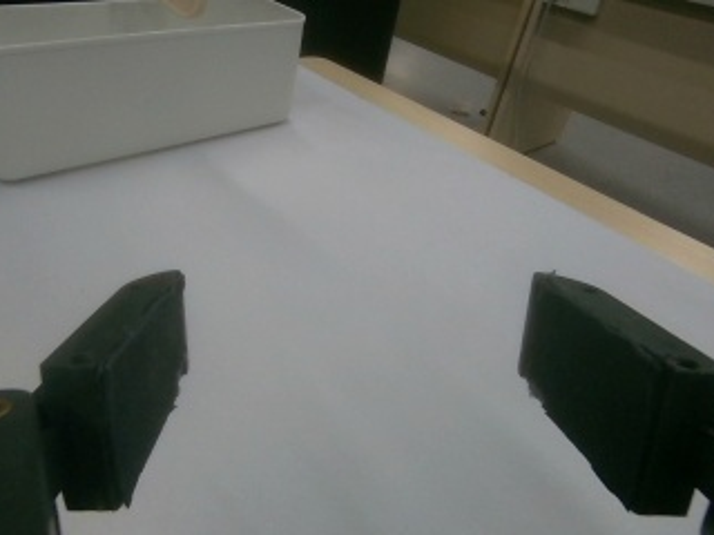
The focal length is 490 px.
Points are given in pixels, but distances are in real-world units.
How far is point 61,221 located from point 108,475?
0.291 meters

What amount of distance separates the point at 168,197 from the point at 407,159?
0.213m

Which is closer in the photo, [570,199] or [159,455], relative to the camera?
[159,455]

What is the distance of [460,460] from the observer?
22.1 centimetres

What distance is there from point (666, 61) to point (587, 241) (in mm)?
1324

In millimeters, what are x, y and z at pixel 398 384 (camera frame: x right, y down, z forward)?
(20, 59, 247)

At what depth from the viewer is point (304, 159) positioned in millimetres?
413

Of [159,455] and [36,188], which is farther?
[36,188]

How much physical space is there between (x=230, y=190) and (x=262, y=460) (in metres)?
0.217

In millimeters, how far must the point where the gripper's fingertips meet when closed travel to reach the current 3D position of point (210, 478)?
127

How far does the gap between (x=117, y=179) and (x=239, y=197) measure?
0.093m

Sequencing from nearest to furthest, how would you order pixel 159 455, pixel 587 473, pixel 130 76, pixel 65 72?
1. pixel 159 455
2. pixel 587 473
3. pixel 65 72
4. pixel 130 76

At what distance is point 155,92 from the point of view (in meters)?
0.351

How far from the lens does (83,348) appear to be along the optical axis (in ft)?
0.208

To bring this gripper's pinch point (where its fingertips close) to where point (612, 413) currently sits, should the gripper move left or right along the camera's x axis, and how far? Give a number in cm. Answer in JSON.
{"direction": "right", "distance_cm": 4.2}

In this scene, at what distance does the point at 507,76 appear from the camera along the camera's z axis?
170.7cm

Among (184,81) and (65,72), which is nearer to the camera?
(65,72)

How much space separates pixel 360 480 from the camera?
0.205m

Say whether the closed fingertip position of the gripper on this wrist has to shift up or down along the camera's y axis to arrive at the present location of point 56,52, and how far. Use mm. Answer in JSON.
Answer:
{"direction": "up", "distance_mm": 148}

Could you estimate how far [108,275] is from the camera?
27.1 cm

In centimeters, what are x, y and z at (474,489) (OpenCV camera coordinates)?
(4.9, 9.4, 21.1)

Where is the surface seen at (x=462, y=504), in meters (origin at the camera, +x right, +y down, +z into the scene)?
(0.043, 0.098, 0.205)

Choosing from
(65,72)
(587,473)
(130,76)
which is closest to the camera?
(587,473)

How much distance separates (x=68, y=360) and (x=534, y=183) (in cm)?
47.9

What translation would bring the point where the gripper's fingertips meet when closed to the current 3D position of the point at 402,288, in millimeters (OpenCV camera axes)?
(30, 4, 191)

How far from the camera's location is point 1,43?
35.4 cm

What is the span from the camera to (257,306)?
273 millimetres
